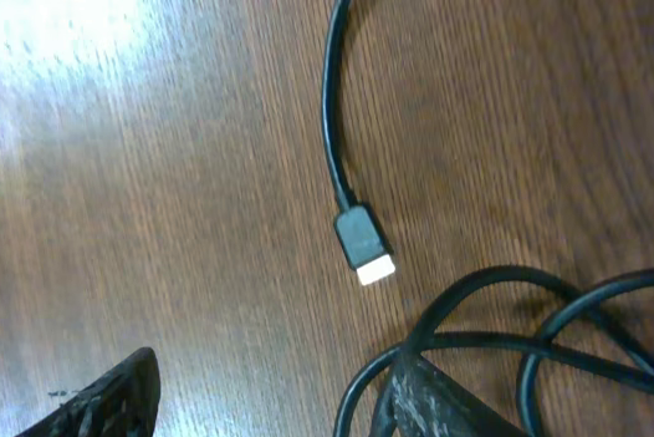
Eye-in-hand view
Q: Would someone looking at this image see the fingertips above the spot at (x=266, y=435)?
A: yes
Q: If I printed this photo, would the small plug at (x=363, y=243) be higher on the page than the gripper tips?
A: yes
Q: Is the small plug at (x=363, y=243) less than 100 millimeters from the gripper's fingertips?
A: yes
